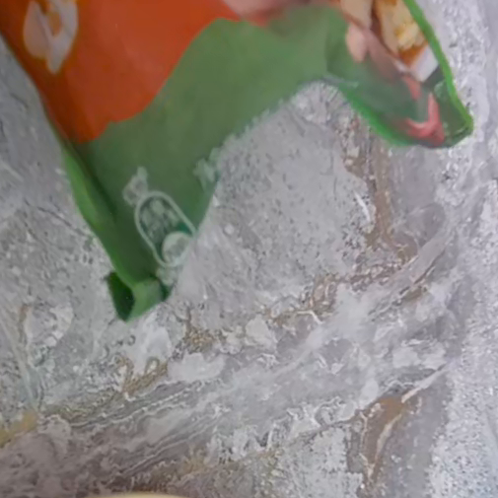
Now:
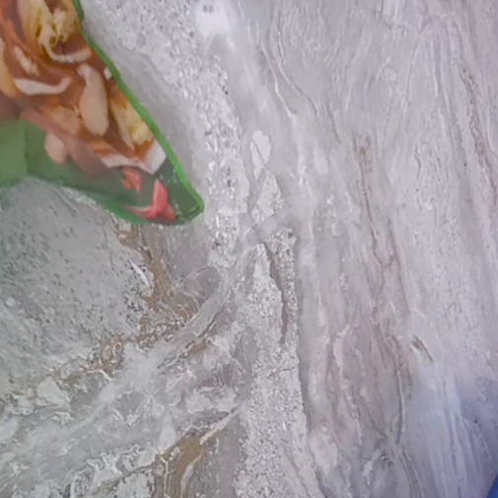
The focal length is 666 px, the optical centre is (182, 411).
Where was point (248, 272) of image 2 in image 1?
[475, 212]
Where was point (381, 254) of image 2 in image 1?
out of view
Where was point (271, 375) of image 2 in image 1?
[485, 332]
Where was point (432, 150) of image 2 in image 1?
out of view
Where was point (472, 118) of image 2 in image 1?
out of view
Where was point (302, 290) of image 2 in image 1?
out of view
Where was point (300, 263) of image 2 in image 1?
out of view
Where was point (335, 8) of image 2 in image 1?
out of view
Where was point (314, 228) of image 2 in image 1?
out of view
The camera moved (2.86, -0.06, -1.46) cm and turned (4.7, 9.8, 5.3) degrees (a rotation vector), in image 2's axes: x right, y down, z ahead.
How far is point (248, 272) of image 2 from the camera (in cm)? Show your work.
Same point in image 1: (475, 212)
Lens distortion: small, but non-square pixels can throw off triangulation
Depth by eye ≈ 26.0 cm
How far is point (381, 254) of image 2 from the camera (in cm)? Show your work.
Same point in image 1: out of view, so can't triangulate
Depth by eye ≈ 32.1 cm
